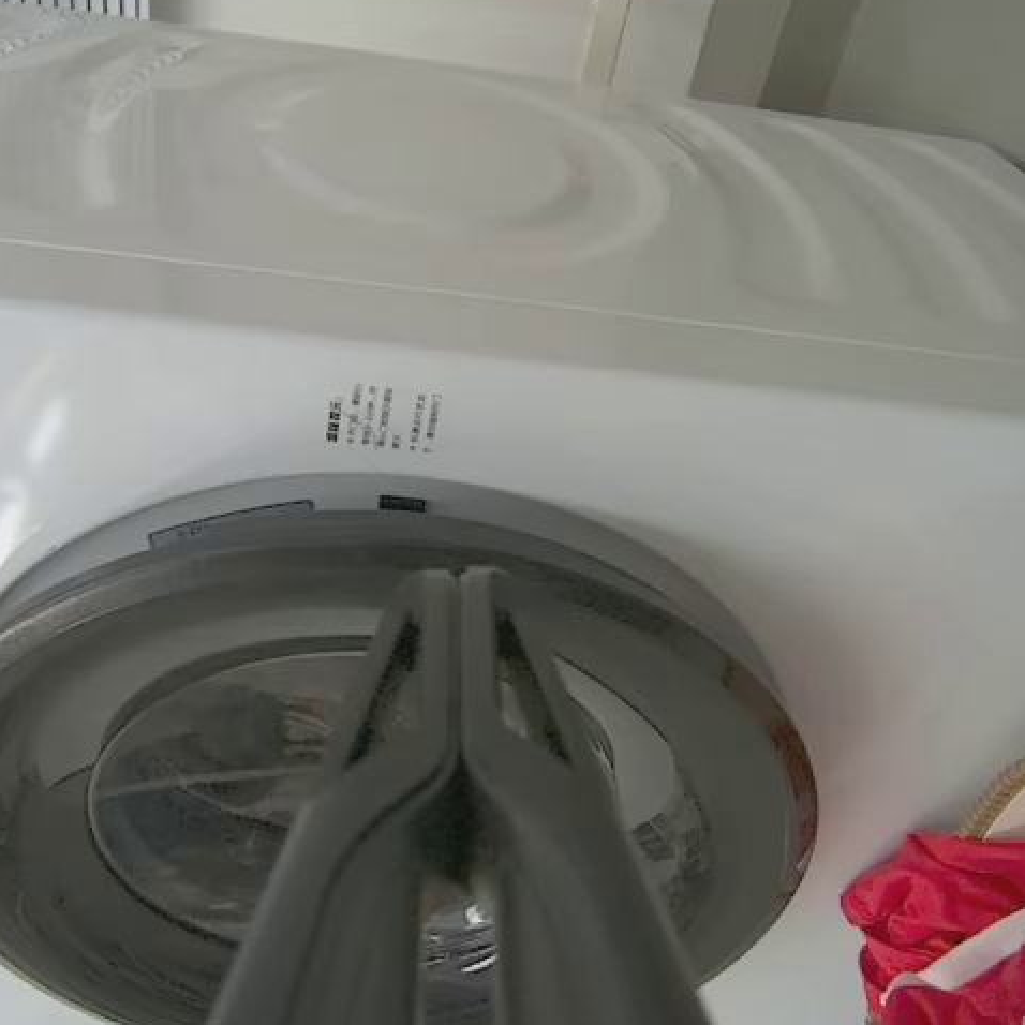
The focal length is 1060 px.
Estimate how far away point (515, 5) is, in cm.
120.0
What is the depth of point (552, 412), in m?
0.441
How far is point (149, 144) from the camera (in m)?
0.574
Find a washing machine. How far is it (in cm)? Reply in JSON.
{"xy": [97, 333], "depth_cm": 42.6}
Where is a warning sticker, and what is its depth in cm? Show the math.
Location: (384, 419)
Endpoints: (326, 411), (441, 423)
Span in the image = √((441 − 326)² + (423 − 411)²) = 116 px
Real span ≈ 4.9 cm
Depth = focal length × real span ÷ span in the image = 1060 × 4.9 ÷ 116 = 44.8 cm
